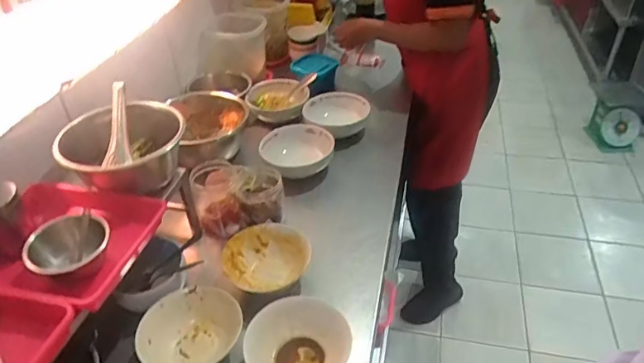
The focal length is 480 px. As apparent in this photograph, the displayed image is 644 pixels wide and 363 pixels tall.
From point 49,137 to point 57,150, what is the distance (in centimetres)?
13.7

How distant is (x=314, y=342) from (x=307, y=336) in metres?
0.017

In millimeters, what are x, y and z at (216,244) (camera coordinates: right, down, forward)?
(-224, 133, 1028)

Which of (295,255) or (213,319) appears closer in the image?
(213,319)

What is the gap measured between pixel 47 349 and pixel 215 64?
3.003 ft

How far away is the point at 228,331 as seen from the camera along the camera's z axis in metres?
0.774

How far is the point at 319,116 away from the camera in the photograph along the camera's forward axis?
126.9 centimetres

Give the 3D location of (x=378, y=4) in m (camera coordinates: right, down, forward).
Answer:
(0.215, -0.670, 1.831)

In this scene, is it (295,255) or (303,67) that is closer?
(295,255)

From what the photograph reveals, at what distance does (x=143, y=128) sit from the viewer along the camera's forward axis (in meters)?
0.917

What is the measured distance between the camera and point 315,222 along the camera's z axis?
109.6cm

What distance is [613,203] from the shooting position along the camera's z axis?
2327 millimetres

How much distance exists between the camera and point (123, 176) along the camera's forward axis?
2.604ft

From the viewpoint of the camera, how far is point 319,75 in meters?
1.427

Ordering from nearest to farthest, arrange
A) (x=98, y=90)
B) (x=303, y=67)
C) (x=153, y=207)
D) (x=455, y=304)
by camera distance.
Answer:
(x=153, y=207)
(x=98, y=90)
(x=303, y=67)
(x=455, y=304)

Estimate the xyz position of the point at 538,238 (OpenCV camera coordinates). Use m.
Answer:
(0.954, 0.250, 2.130)

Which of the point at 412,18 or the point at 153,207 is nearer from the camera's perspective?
the point at 153,207

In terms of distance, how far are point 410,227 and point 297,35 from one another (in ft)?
2.799

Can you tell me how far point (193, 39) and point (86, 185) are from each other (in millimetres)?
590

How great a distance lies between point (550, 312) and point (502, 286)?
0.203 m

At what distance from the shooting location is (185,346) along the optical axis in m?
0.773

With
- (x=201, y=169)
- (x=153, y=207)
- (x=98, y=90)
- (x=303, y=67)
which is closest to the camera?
(x=153, y=207)

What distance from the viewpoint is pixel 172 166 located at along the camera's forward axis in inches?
34.87
